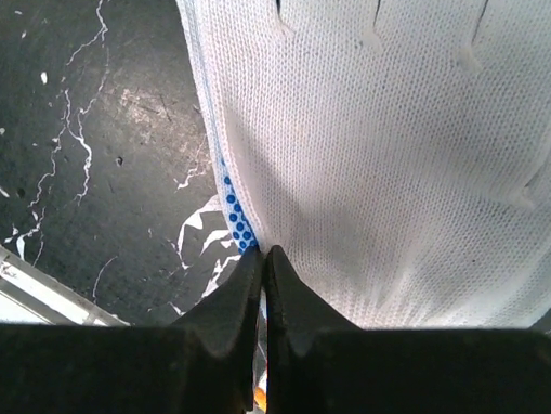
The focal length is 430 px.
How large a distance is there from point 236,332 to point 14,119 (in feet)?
0.452

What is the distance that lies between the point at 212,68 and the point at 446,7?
0.068 metres

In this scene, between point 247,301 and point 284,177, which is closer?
point 247,301

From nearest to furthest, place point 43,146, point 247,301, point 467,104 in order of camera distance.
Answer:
point 247,301
point 467,104
point 43,146

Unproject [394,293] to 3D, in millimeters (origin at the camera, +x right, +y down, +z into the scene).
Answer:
(40, 29, 144)

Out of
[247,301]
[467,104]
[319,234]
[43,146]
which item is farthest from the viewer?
[43,146]

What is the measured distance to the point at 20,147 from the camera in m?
0.165

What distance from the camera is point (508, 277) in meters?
0.135

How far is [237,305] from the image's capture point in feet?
0.297

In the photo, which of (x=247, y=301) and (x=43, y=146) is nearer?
(x=247, y=301)

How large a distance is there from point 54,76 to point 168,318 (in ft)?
0.356

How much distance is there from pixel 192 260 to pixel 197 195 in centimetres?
3.0

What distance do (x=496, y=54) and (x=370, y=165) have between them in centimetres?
4.5

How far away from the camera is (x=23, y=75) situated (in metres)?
0.152

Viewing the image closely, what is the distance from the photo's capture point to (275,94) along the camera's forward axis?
128mm

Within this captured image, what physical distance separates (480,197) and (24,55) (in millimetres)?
162

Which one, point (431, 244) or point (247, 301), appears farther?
point (431, 244)

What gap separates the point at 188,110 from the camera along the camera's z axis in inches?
5.89

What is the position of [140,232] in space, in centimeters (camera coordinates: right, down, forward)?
(-5.5, 1.0, 17.3)

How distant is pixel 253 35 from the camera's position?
12.3 centimetres

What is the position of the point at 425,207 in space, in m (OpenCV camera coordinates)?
(0.047, 0.000, 0.132)

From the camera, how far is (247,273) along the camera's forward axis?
0.113m

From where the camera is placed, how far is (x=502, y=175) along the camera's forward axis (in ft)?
0.403
